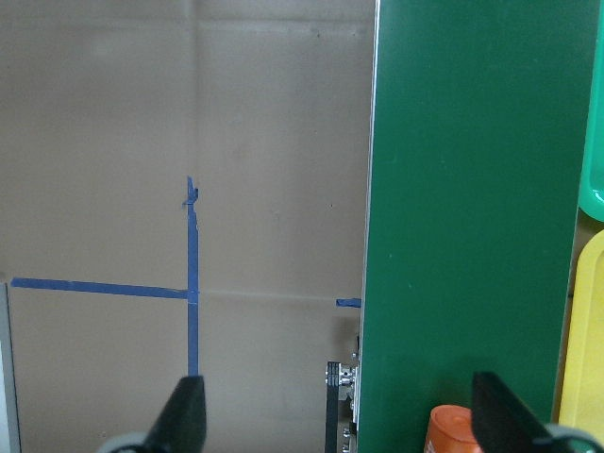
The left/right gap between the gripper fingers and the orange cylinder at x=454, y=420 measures 10.0 cm right.
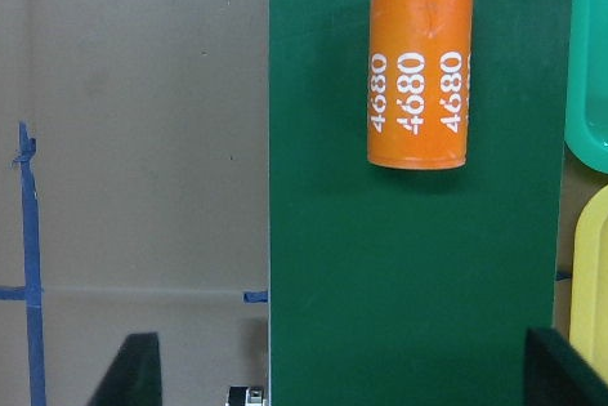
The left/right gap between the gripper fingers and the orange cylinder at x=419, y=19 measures 4.3 cm right.
